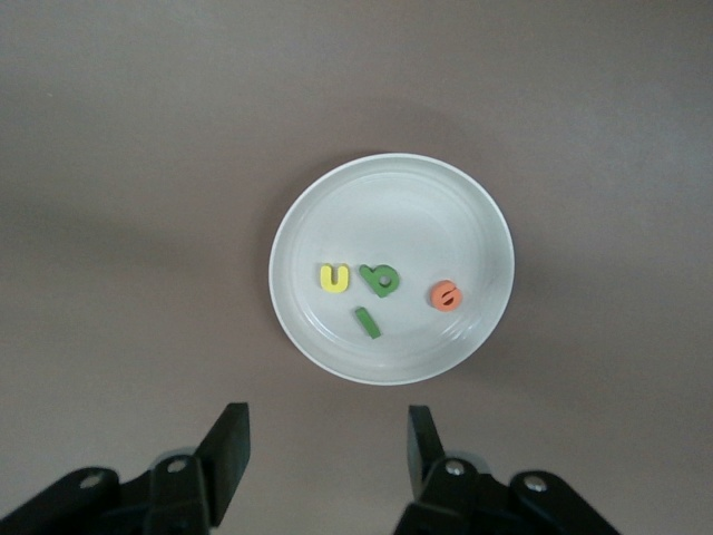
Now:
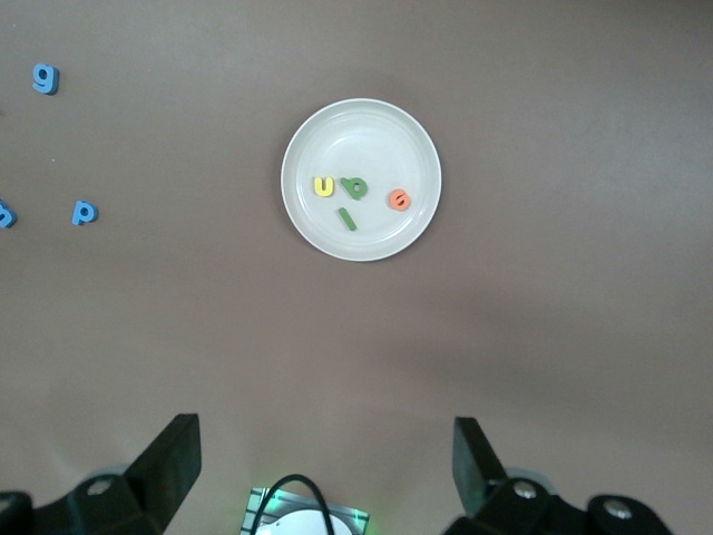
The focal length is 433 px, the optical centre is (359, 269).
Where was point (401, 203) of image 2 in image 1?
[449, 301]
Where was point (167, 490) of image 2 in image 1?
on the gripper
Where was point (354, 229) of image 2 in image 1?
[378, 336]
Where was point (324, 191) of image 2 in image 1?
[335, 285]
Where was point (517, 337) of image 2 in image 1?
[596, 464]
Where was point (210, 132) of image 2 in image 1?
[154, 197]
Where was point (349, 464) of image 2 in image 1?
out of view
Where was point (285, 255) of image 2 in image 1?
[276, 370]
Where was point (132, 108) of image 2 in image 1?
[25, 160]
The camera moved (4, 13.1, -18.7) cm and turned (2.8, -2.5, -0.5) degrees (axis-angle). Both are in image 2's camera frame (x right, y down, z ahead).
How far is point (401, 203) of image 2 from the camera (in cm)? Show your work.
In image 1: (449, 301)
Lens distortion: small
Corrected for the turn = (449, 301) rotated by (-2.8, 2.5, 0.5) degrees = (469, 324)
Parallax in y = 324 - 203 = 121 px
Pixels from centre = 324 - 269 = 55 px
Depth = (focal length * move down - pixels from centre * move ahead) / parallax = (433 * 13.1 - 55 * (-18.7)) / 121 = (5672.3 - (-1028.5)) / 121 = 6700.8 / 121 = 55.4 cm
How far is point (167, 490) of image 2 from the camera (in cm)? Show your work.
In image 1: it moves with the camera, so can't triangulate
Estimated depth: about 12.3 cm
